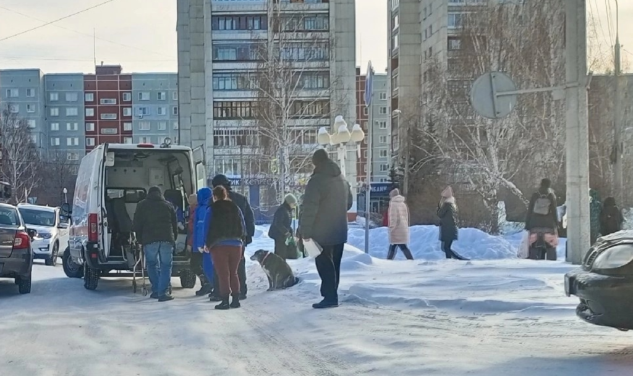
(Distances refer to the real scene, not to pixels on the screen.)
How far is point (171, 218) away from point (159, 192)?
1.50 feet

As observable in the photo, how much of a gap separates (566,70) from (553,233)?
3.78 meters

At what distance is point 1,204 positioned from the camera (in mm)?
13680

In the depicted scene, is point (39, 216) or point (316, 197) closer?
point (316, 197)

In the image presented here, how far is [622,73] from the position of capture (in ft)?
113

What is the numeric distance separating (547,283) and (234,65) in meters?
55.1

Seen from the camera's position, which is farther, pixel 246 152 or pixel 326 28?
pixel 326 28

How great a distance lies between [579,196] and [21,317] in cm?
833

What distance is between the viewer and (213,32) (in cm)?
6272

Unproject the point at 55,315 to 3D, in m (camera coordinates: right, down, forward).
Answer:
(-3.36, 1.64, 9.56)

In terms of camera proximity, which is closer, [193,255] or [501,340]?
[501,340]

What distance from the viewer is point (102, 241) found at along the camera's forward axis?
39.9 feet

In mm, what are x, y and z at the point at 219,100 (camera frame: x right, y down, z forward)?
(-8133, -7379, 62562)

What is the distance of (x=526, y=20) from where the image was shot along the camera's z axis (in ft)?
109

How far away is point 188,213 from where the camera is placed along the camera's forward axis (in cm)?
1298

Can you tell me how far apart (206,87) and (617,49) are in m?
40.7

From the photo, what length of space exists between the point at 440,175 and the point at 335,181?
110 ft

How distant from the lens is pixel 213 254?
33.6 feet

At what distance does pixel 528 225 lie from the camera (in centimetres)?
1456

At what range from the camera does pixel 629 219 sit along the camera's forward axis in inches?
1153

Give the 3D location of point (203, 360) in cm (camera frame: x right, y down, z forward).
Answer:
(-97, 149, 641)

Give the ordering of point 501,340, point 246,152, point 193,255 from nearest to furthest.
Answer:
point 501,340, point 193,255, point 246,152

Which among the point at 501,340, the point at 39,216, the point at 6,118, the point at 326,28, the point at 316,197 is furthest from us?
the point at 6,118
